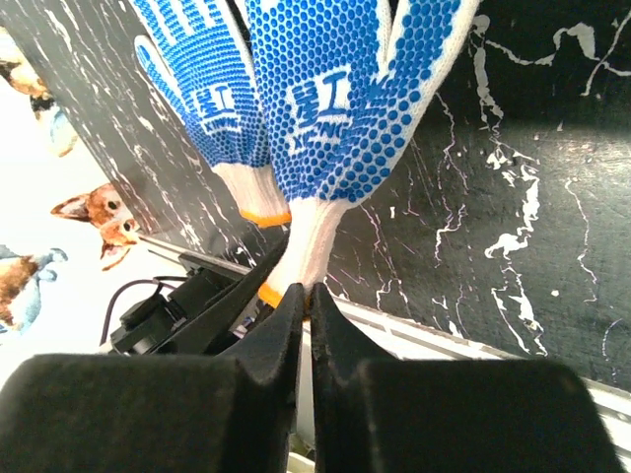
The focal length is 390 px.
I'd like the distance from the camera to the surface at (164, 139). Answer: About 0.380 m from the camera.
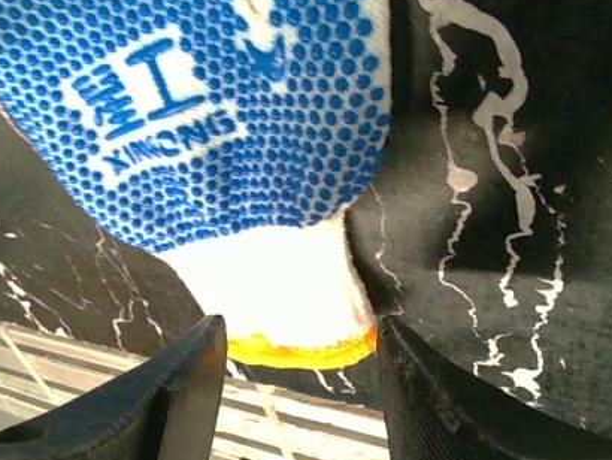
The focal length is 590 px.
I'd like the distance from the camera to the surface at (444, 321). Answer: About 0.168 m from the camera.
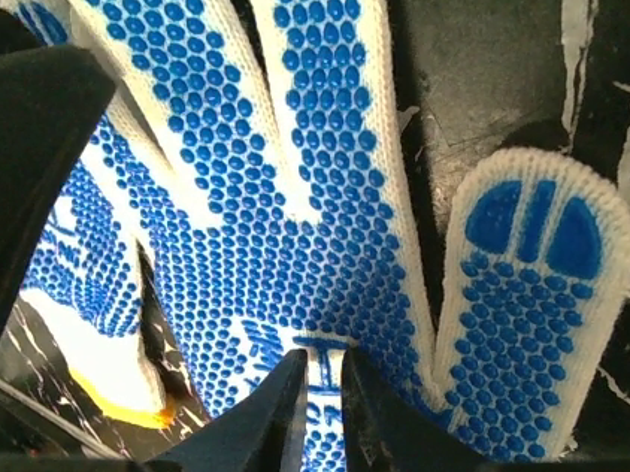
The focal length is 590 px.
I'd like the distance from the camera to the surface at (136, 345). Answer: About 0.218 m from the camera.
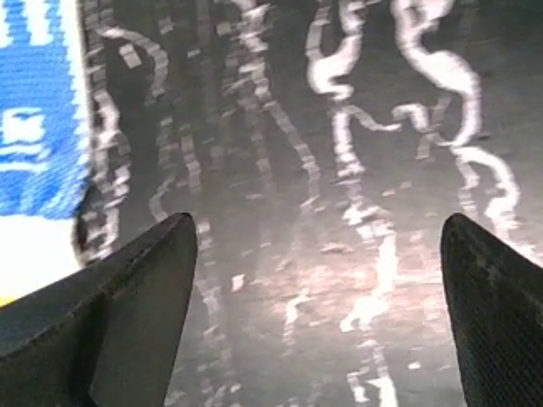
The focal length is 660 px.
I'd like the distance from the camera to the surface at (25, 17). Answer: About 0.320 m from the camera.
